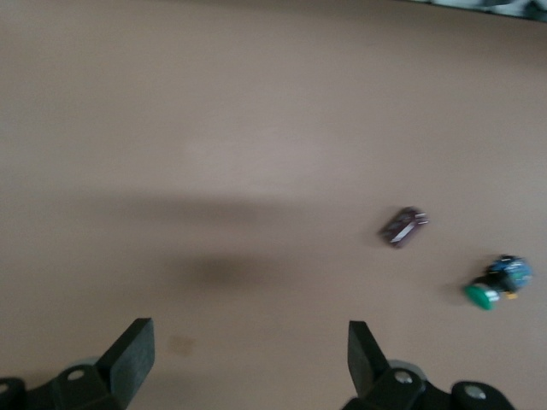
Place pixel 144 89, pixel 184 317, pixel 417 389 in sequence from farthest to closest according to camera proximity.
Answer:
pixel 184 317, pixel 144 89, pixel 417 389

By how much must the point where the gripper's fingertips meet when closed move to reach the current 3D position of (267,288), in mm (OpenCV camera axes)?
(0, 46, 263)

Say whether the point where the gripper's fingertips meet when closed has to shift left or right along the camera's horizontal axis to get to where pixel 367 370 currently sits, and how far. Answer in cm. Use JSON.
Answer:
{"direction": "right", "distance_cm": 4.3}

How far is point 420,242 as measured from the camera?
439 mm

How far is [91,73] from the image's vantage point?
1.275 ft

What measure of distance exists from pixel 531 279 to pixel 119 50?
61.8 centimetres

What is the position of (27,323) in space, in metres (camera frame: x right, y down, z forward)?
(-0.306, 0.145, 0.405)

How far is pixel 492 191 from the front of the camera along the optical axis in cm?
44.2

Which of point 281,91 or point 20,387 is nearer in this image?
point 20,387

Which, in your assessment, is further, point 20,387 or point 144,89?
point 144,89

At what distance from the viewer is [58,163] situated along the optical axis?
0.393m

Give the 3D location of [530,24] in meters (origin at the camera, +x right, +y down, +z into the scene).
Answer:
(0.332, -0.238, 0.429)

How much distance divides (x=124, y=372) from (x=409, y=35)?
0.465m

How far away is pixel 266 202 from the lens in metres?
0.418

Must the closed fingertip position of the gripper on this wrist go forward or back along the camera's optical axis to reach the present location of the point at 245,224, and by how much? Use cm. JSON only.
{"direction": "forward", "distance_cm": 25.4}

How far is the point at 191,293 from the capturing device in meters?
0.419

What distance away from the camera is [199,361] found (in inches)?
16.82

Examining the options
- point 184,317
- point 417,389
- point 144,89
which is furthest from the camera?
point 184,317

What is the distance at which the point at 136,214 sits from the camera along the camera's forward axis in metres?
0.406

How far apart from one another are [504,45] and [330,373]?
491 mm

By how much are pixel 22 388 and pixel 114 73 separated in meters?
0.372

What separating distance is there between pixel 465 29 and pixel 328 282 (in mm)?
372

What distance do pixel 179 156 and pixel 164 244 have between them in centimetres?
11.1

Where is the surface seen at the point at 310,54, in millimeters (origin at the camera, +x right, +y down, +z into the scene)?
(43, -189, 408)

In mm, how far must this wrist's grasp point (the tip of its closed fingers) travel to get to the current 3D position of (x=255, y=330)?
286

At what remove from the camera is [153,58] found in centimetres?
39.3
